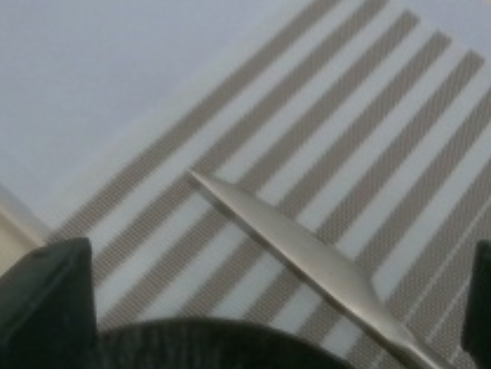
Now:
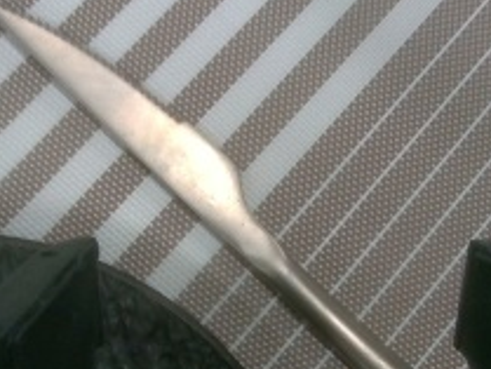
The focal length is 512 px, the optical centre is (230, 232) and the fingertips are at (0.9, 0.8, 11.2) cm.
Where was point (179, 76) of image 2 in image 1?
[318, 214]
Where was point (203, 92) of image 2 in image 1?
[335, 226]
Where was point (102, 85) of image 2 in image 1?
[267, 219]
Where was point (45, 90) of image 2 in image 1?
[227, 225]
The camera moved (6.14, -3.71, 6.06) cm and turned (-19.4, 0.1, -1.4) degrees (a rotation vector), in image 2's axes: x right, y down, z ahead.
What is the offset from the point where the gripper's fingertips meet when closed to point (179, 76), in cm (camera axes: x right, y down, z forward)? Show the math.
Same point in image 1: (318, 214)
Lens distortion: small
Without the rotation = (318, 214) rotated by (19.4, -0.1, 1.4) degrees = (326, 34)
Shift in x = 326 - 179 = 147 px
Pixels from centre = 326 - 230 = 96 px
Depth = (focal length · move right - pixels from centre · move ahead) / shift = (512 · 6.14 - 96 · 6.06) / 147 = (3143.68 - 581.76) / 147 = 2561.92 / 147 = 17.4 cm
Right of the camera = (x - centre x) · depth / focal length = (179 - 230) · 17.4 / 512 = -1.7 cm
Down from the camera = (y - centre y) · depth / focal length = (76 - 232) · 17.4 / 512 = -5.3 cm
Offset = (right, down, depth) - fingertips = (-1.7, -5.3, 17.4) - (0.9, 0.8, 11.2) = (-2.6, -6.1, 6.2) cm
Would closing now pinch that exact spot? no
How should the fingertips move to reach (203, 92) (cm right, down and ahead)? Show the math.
Same point in image 1: (335, 226)
Lens distortion: small
Without the rotation = (335, 226) rotated by (19.4, -0.1, 1.4) degrees = (343, 48)
Shift in x = 343 - 203 = 140 px
Pixels from centre = 343 - 230 = 113 px
Depth = (focal length · move right - pixels from centre · move ahead) / shift = (512 · 6.14 - 113 · 6.06) / 140 = (3143.68 - 684.78) / 140 = 2458.9 / 140 = 17.6 cm
Right of the camera = (x - centre x) · depth / focal length = (203 - 230) · 17.6 / 512 = -0.9 cm
Down from the camera = (y - centre y) · depth / focal length = (92 - 232) · 17.6 / 512 = -4.8 cm
Offset = (right, down, depth) - fingertips = (-0.9, -4.8, 17.6) - (0.9, 0.8, 11.2) = (-1.8, -5.6, 6.4) cm
Would closing now pinch that exact spot? no
